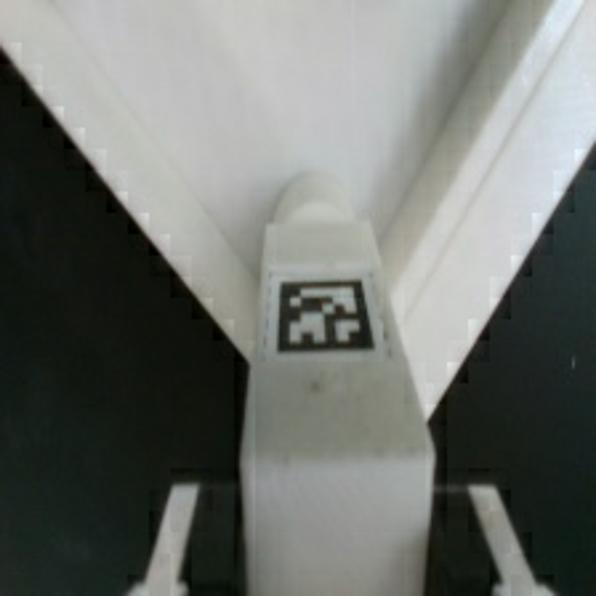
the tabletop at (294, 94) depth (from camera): 146 millimetres
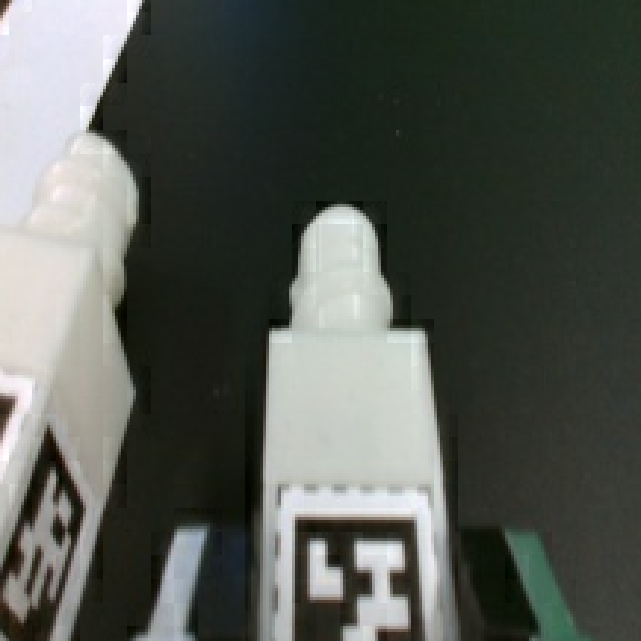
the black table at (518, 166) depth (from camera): 158 millimetres
